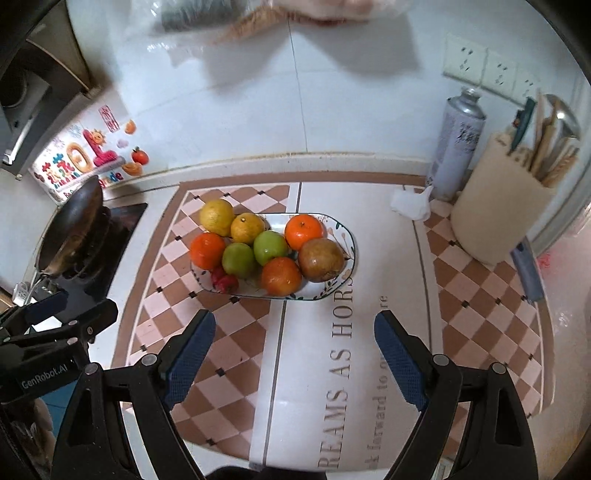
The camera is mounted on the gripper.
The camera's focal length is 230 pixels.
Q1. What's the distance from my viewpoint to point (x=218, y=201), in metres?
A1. 0.360 m

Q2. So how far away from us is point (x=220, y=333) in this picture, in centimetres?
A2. 32.2 cm

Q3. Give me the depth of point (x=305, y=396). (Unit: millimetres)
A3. 260 mm

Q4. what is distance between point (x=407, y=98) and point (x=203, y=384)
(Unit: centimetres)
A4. 58.9 cm

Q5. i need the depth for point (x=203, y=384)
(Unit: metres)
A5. 0.279 m

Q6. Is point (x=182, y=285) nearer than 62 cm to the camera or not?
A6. yes

